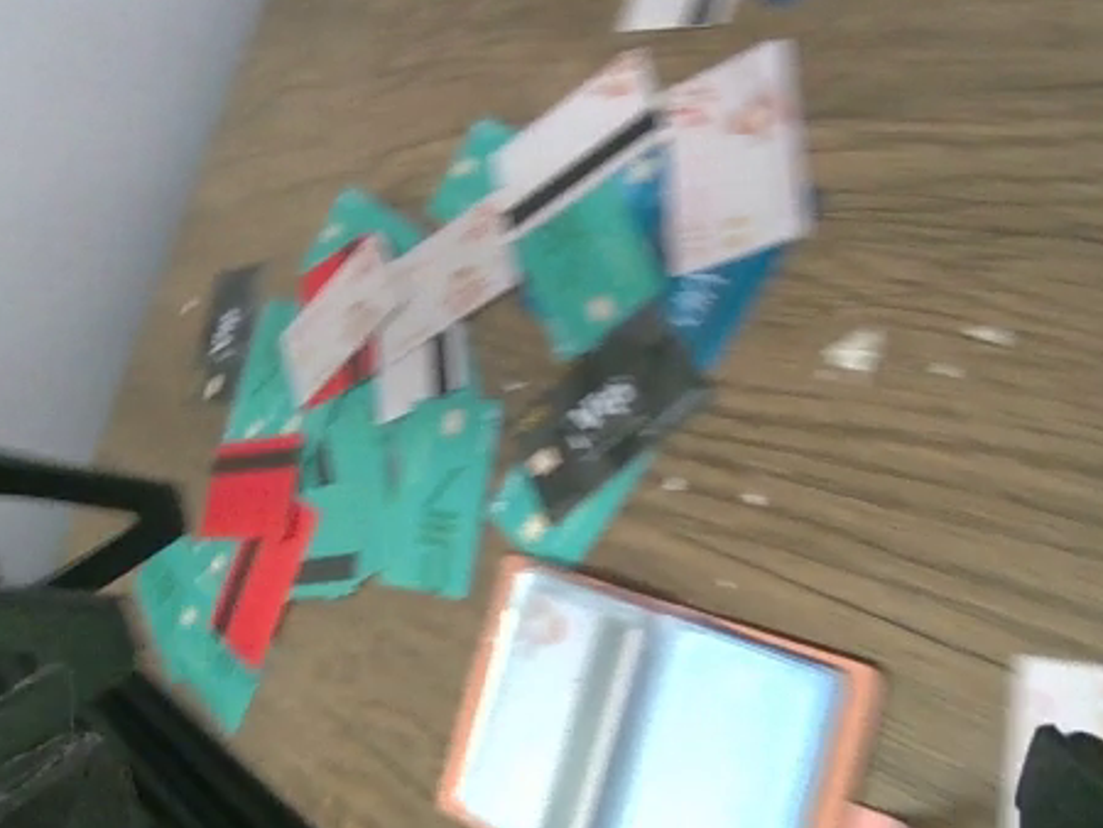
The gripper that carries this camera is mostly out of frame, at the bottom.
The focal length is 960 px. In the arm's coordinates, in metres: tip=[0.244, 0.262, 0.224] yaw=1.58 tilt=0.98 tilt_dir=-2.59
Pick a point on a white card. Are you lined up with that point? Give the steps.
White card: pixel (741, 189)
Where the gripper would land if lowered straight down: (1062, 797)
Gap right in the picture: about -0.075 m
Gap up in the picture: about 0.215 m
Picture right, in the arm's axes = (cos(yaw), sin(yaw)) = (cos(1.58), sin(1.58)) = (-0.009, 1.000)
Picture up, in the arm's axes = (-sin(yaw), cos(yaw)) = (-1.000, -0.009)
Move = gap right * picture right + gap up * picture up = -0.075 * (-0.009, 1.000) + 0.215 * (-1.000, -0.009) = (-0.214, -0.077) m
Goal = tip + move = (0.244, 0.262) + (-0.214, -0.077) = (0.030, 0.185) m
Distance to move = sqrt((-0.214)^2 + (-0.077)^2) = 0.227 m
Lined up (within 0.02 m)? 0.227 >= 0.02, so no
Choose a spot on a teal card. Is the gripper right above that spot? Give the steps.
Teal card: pixel (447, 442)
Where the gripper would land if lowered straight down: (1062, 797)
Gap right in the picture: about -0.227 m
Gap up in the picture: about 0.149 m
Picture right, in the arm's axes = (cos(yaw), sin(yaw)) = (cos(1.58), sin(1.58)) = (-0.009, 1.000)
Picture up, in the arm's axes = (-sin(yaw), cos(yaw)) = (-1.000, -0.009)
Move = gap right * picture right + gap up * picture up = -0.227 * (-0.009, 1.000) + 0.149 * (-1.000, -0.009) = (-0.147, -0.228) m
Goal = tip + move = (0.244, 0.262) + (-0.147, -0.228) = (0.097, 0.034) m
Distance to move = sqrt((-0.147)^2 + (-0.228)^2) = 0.271 m
Lined up (within 0.02 m)? 0.271 >= 0.02, so no
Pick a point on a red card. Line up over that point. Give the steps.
Red card: pixel (251, 491)
Where the gripper would land if lowered straight down: (1062, 797)
Gap right in the picture: about -0.372 m
Gap up in the picture: about 0.153 m
Picture right, in the arm's axes = (cos(yaw), sin(yaw)) = (cos(1.58), sin(1.58)) = (-0.009, 1.000)
Picture up, in the arm's axes = (-sin(yaw), cos(yaw)) = (-1.000, -0.009)
Move = gap right * picture right + gap up * picture up = -0.372 * (-0.009, 1.000) + 0.153 * (-1.000, -0.009) = (-0.150, -0.373) m
Goal = tip + move = (0.244, 0.262) + (-0.150, -0.373) = (0.094, -0.111) m
Distance to move = sqrt((-0.150)^2 + (-0.373)^2) = 0.402 m
Lined up already (within 0.02 m)? 0.402 >= 0.02, so no
